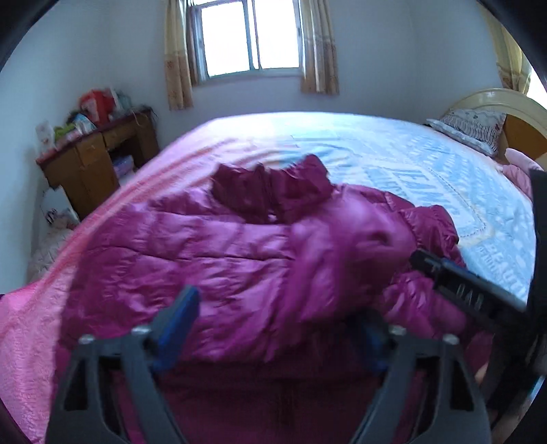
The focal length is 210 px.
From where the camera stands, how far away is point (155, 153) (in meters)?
1.749

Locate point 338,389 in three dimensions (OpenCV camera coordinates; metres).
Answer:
(0.049, 0.106, 0.104)

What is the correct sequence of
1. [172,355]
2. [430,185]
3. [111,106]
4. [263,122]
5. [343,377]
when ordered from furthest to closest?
1. [111,106]
2. [263,122]
3. [430,185]
4. [343,377]
5. [172,355]

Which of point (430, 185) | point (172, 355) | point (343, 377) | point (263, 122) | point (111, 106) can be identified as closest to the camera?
point (172, 355)

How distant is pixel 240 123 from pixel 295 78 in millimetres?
1182

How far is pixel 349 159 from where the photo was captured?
0.450 meters

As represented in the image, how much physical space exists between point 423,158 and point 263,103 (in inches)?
65.05

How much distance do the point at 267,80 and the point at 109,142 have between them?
56.79 inches

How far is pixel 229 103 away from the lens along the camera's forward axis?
1689 mm

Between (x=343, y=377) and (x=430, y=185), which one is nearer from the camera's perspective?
(x=343, y=377)

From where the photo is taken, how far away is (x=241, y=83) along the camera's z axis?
1573 millimetres

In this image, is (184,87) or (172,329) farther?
(184,87)

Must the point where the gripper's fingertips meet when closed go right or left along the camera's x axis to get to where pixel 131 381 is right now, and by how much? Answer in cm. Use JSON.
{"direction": "left", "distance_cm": 3.8}

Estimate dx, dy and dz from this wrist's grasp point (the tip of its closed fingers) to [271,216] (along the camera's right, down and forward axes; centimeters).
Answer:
(0.7, -5.3, 12.2)

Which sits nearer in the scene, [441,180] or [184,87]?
[441,180]

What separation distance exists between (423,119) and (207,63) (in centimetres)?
232.7

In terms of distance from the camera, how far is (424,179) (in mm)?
358

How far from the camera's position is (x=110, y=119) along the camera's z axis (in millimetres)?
1259

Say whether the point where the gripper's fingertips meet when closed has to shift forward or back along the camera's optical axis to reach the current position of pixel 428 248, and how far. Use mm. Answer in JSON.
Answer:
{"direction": "forward", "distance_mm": 54}

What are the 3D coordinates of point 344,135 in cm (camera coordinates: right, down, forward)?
(26.6, -32.5, 61.6)

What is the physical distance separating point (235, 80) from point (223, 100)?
0.233 metres

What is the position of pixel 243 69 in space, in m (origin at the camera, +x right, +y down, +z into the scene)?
(-0.218, -1.585, 1.576)

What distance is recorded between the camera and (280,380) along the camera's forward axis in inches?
4.31

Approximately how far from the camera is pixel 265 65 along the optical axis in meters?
1.542

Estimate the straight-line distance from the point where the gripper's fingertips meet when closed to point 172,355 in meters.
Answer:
0.076

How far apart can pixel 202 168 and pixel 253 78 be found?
168.8cm

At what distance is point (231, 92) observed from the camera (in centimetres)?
162.0
